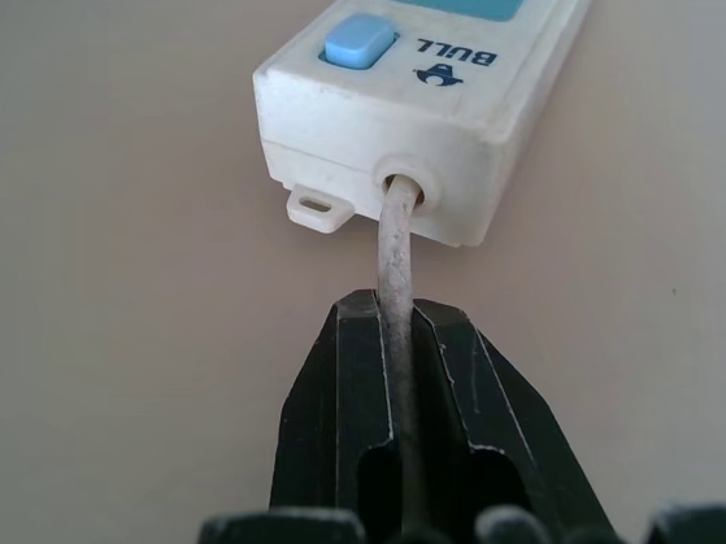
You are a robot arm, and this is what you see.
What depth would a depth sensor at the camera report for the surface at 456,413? 6 cm
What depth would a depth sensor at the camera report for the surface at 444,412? 7 cm
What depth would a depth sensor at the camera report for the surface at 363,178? 12 cm
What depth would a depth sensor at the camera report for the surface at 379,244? 11 cm
